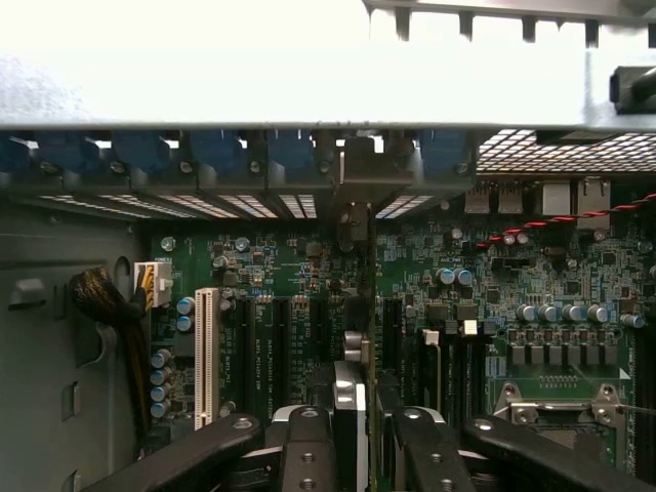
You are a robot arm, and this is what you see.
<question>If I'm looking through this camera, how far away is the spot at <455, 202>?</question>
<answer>0.217 metres</answer>
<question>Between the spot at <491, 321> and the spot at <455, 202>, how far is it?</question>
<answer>0.071 metres</answer>
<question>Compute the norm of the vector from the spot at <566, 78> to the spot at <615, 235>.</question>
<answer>0.193 metres</answer>
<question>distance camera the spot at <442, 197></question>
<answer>0.137 metres</answer>
